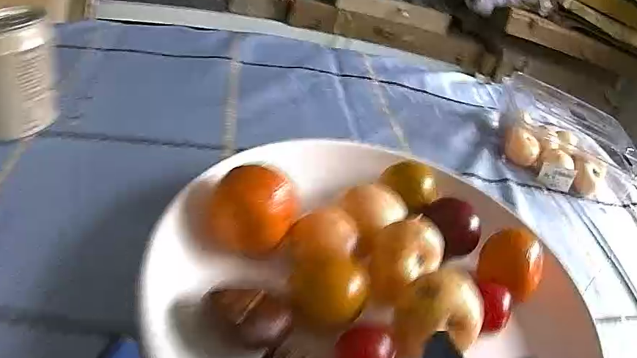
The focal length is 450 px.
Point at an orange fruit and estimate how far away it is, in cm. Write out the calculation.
Pixel: (252, 208)
Edge pixels: (233, 251), (271, 167)
Apparent span = √((271 - 233)² + (251 - 167)²) = 92 px
True span ≈ 4.7 cm
Distance = focal length · true span / apparent span = 450 · 4.7 / 92 = 23.0 cm
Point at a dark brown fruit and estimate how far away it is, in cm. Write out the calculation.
Pixel: (252, 318)
Edge pixels: (213, 318), (292, 318)
Apparent span = 292 - 213 = 79 px
True span ≈ 3.4 cm
Distance = focal length · true span / apparent span = 450 · 3.4 / 79 = 19.4 cm
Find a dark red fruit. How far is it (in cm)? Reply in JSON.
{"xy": [452, 215], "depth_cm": 26.3}
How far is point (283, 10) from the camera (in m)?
1.205
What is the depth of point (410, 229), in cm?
23.2
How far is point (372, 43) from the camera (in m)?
1.221
